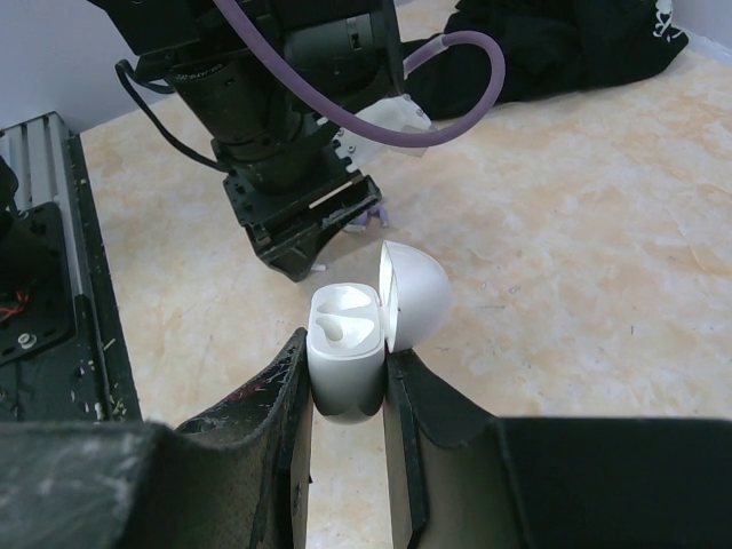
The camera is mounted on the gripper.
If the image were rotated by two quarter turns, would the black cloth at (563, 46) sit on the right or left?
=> left
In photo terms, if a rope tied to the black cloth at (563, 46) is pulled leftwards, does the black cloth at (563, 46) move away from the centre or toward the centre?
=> toward the centre
